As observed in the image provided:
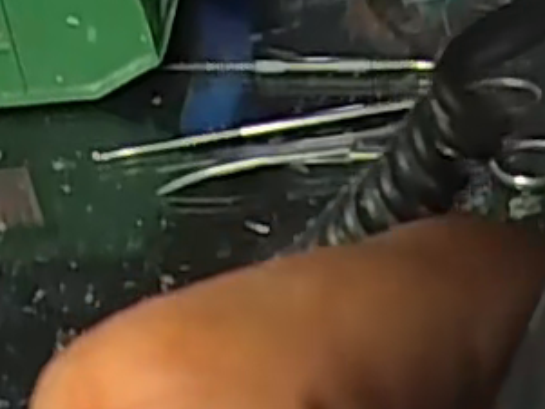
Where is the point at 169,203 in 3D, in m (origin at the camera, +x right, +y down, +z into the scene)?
(-0.035, 0.000, 0.375)

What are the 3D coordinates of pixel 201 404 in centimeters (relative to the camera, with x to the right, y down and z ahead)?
(-0.5, 1.3, 7.3)

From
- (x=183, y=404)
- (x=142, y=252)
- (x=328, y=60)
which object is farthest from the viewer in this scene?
(x=328, y=60)

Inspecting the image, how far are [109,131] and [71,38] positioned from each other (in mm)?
39

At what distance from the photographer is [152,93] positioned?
0.430 m

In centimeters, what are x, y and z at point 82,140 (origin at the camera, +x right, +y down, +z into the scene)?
(-7.5, -2.5, 43.8)

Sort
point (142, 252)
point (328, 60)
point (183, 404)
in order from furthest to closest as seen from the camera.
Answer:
point (328, 60)
point (142, 252)
point (183, 404)

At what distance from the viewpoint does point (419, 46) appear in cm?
44.1

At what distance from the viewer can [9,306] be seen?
33.5 centimetres

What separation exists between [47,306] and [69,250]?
0.027m

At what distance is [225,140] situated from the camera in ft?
1.282

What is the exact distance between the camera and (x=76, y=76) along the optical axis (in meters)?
0.431

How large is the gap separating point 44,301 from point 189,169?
2.88 inches

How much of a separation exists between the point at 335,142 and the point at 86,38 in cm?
11.1

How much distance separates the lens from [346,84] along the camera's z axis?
42.7 cm

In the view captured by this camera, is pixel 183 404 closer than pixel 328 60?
Yes

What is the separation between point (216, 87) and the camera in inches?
17.21

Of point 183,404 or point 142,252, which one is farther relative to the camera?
point 142,252

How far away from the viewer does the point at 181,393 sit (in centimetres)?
7.3

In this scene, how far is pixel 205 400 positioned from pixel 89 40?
1.193 ft

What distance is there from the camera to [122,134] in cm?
43.6

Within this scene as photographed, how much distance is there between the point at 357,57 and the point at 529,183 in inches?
4.07

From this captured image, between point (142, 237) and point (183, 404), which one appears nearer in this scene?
point (183, 404)
